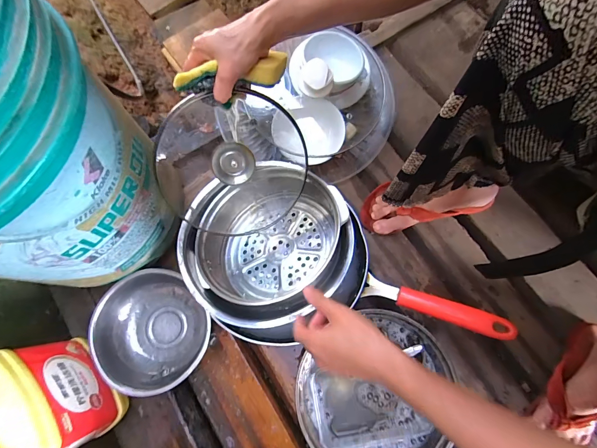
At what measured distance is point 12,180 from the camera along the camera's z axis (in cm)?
27.1

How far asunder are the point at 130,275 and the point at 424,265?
49.7cm

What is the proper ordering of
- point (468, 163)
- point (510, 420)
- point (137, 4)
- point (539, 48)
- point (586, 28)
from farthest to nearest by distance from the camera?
1. point (137, 4)
2. point (468, 163)
3. point (510, 420)
4. point (539, 48)
5. point (586, 28)

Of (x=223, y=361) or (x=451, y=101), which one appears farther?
(x=223, y=361)

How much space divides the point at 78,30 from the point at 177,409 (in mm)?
1784

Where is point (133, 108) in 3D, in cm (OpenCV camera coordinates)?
(-81.1, -57.1, 160.4)

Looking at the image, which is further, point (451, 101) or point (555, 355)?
point (555, 355)

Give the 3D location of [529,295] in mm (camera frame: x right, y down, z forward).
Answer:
(412, 126, 563)

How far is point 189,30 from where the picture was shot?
5.091ft

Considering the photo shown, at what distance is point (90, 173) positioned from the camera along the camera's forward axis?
344mm

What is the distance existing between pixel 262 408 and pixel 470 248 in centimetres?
45.6

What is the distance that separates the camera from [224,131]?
1.988 feet

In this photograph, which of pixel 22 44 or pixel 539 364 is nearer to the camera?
pixel 22 44

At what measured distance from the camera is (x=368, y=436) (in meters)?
0.472

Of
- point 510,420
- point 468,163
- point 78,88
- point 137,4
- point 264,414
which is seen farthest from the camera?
point 137,4

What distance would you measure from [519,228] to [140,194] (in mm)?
627

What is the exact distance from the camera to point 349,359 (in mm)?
307

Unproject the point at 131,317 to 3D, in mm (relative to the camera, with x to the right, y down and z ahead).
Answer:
(-287, 161, 557)

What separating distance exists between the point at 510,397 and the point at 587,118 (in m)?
0.476

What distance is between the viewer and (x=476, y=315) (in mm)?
452

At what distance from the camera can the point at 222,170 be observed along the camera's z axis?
49.2cm

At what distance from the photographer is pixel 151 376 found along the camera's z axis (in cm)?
51.1

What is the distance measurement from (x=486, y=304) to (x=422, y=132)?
346 millimetres
